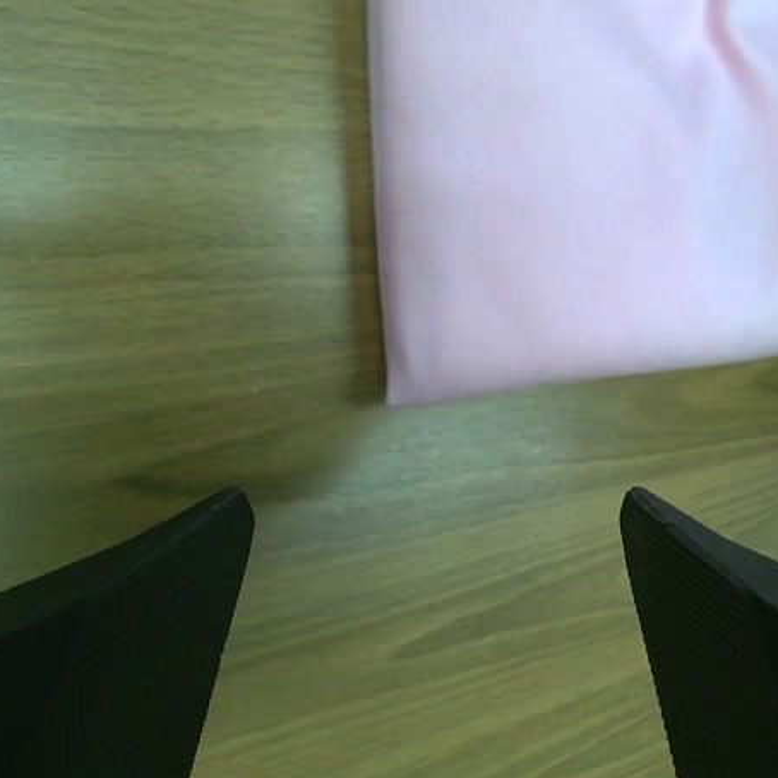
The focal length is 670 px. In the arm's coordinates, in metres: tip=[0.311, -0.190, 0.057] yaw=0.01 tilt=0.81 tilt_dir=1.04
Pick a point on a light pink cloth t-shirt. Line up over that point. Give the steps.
Light pink cloth t-shirt: pixel (624, 187)
Spot straight below the gripper: (365, 460)
Gap right in the picture ≈ 0.061 m
Gap up in the picture ≈ 0.071 m
Picture right, in the arm's axes = (cos(yaw), sin(yaw)) = (cos(0.01), sin(0.01)) = (1.000, 0.010)
Picture up, in the arm's axes = (-sin(yaw), cos(yaw)) = (-0.010, 1.000)
Move = gap right × picture right + gap up × picture up = 0.061 × (1.000, 0.010) + 0.071 × (-0.010, 1.000) = (0.060, 0.072) m
New position = tip + move = (0.311, -0.190) + (0.060, 0.072) = (0.371, -0.118) m
Length of the move = √(0.060² + 0.072²) = 0.094 m
Already lined up (within 0.02 m)? 0.094 ≥ 0.02, so no
